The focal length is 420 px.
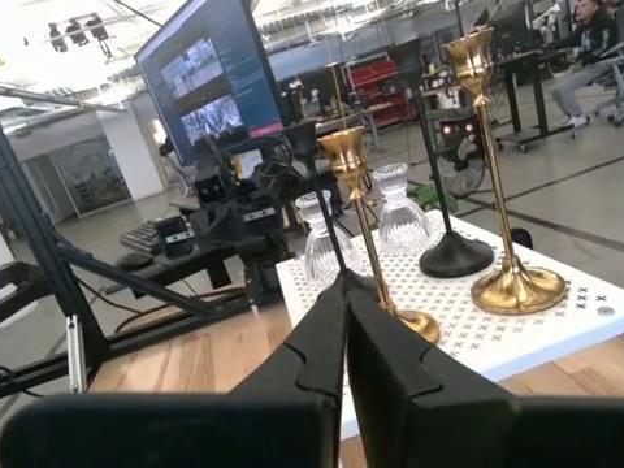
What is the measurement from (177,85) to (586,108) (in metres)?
5.343

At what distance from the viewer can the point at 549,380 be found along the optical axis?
0.445 m

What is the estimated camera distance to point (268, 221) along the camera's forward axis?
643mm

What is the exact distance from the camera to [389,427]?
66mm

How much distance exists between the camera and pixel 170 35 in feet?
4.441

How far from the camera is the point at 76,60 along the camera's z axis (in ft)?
13.373

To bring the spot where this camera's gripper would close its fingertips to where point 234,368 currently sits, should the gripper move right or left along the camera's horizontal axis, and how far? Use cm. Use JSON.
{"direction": "left", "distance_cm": 13.1}

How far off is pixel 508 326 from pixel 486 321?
0.017 metres

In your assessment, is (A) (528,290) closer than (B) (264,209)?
Yes

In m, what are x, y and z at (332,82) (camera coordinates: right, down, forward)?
(0.204, -1.567, 4.366)

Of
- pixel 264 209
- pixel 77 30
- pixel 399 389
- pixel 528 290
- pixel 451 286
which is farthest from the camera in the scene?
pixel 77 30

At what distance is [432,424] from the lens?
0.165ft

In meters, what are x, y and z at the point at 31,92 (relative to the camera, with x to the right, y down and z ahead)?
(-2.745, -1.380, 4.045)

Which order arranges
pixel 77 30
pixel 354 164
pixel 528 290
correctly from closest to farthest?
pixel 354 164, pixel 528 290, pixel 77 30

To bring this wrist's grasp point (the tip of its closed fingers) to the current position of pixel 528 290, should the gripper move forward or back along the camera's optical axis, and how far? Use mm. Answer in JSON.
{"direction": "forward", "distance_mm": 209}

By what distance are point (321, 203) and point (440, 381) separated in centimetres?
31.5

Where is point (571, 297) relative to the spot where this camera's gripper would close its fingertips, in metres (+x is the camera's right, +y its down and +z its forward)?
(0.183, 0.027, 0.204)

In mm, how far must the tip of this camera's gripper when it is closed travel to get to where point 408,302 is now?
278

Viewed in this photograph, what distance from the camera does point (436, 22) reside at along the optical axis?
14.702ft

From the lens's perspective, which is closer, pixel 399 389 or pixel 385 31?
pixel 399 389

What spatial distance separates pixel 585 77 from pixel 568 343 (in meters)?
5.845

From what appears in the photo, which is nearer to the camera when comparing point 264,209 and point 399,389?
point 399,389

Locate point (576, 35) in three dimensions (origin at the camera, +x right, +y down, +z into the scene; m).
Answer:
(2.966, -2.226, 4.744)

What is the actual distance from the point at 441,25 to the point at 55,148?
165.48 inches

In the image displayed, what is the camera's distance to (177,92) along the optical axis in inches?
57.71

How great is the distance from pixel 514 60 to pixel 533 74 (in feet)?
0.975

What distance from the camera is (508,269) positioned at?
33.1 cm
